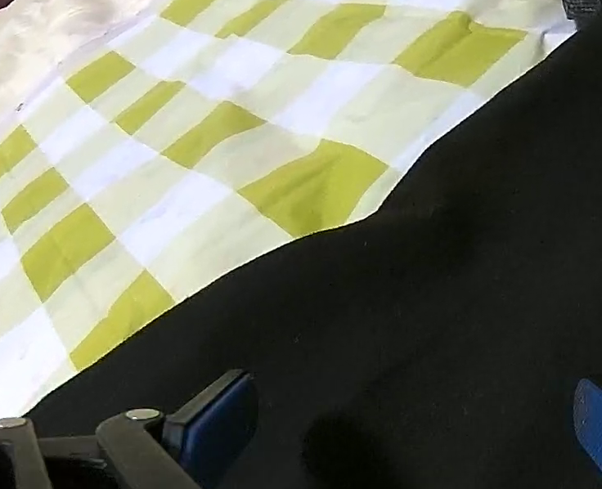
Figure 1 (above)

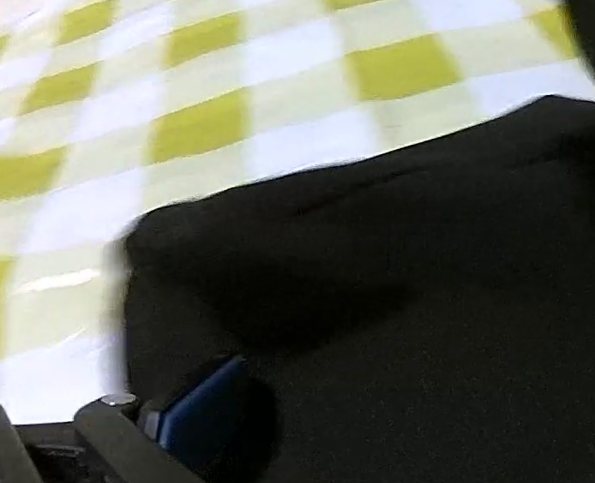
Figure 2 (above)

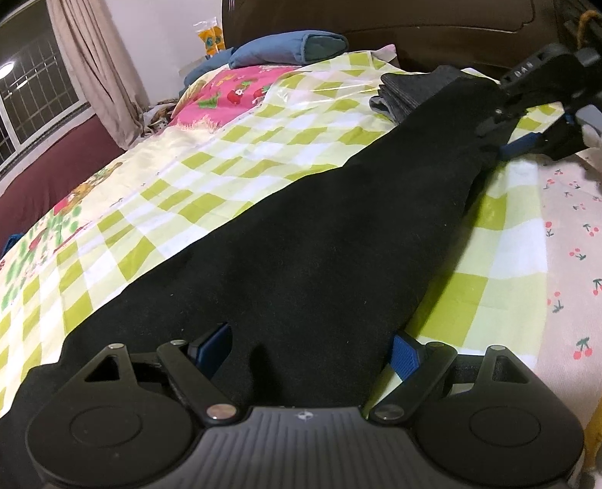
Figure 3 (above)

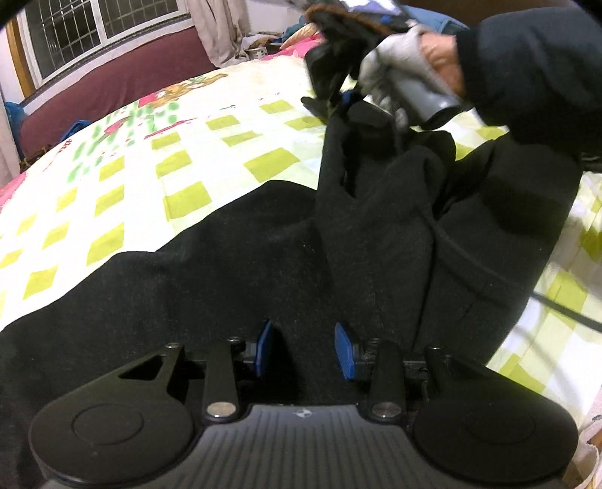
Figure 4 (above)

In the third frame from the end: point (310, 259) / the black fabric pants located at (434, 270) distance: 34 millimeters
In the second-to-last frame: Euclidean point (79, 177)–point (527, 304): 2211 millimeters
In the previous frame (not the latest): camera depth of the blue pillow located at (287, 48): 636 millimeters
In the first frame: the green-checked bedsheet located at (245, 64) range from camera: 410 millimeters
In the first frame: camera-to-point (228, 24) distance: 469 millimeters
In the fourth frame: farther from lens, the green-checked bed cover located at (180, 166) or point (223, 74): point (223, 74)
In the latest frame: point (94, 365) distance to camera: 142 millimeters
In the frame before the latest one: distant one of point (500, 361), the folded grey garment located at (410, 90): the folded grey garment located at (410, 90)
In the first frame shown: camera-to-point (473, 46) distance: 297 millimeters
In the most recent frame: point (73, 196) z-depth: 366 millimeters
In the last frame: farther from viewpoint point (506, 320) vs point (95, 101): point (95, 101)
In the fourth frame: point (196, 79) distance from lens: 820 millimeters
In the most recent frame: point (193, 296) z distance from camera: 166 millimeters
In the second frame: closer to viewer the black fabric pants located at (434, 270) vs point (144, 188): the black fabric pants located at (434, 270)
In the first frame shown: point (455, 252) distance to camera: 195 millimeters
